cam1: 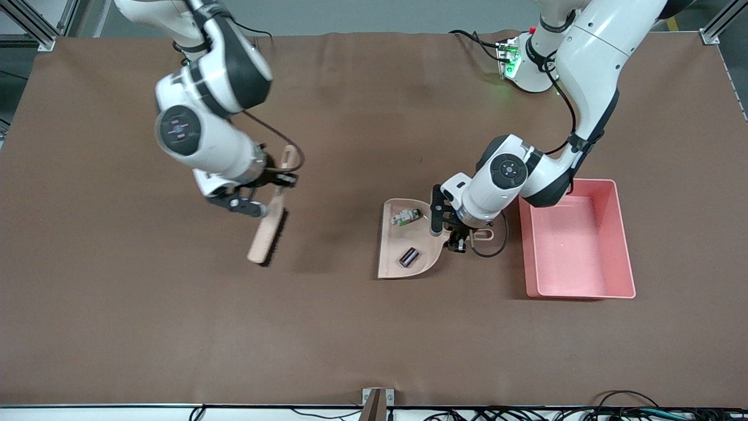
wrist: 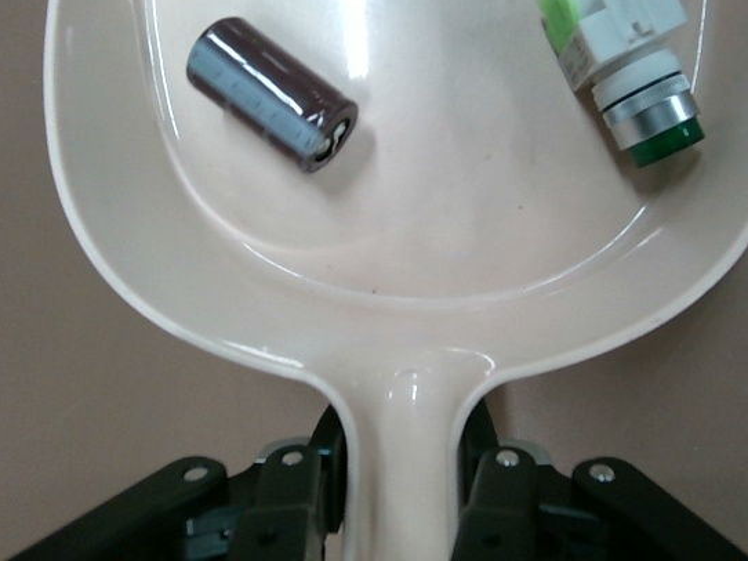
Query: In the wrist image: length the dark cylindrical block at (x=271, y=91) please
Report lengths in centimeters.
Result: 6.2 cm
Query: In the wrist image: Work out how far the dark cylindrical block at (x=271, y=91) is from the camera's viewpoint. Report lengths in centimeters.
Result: 19.0 cm
